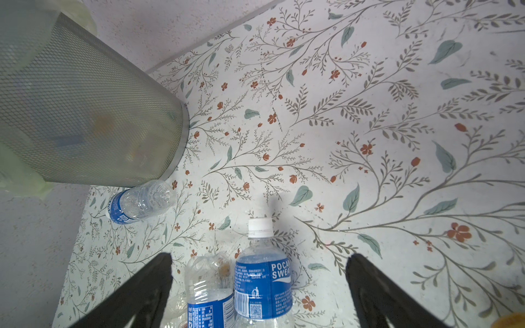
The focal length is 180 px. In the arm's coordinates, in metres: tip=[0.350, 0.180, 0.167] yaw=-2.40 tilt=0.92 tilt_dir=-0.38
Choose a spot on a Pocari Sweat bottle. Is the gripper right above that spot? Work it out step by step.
Pocari Sweat bottle: at (263, 279)
Where the gripper would land: (325, 245)
Gap right in the image ~ -0.052 m
Gap up in the image ~ -0.028 m
Image right, in the arm's axes = (cos(yaw), sin(yaw)) = (cos(-2.40), sin(-2.40)) = (-0.737, -0.675)
Image up, in the arm's axes = (-sin(yaw), cos(yaw)) = (0.675, -0.737)
Move = gap right * image right + gap up * image up = -0.052 * (-0.737, -0.675) + (-0.028) * (0.675, -0.737) = (0.019, 0.056) m
Goal = tip + move = (0.350, 0.180) + (0.019, 0.056) = (0.369, 0.236) m
Length of the move = sqrt(0.019**2 + 0.056**2) = 0.059 m
Lined up (within 0.02 m)? 0.059 >= 0.02, so no
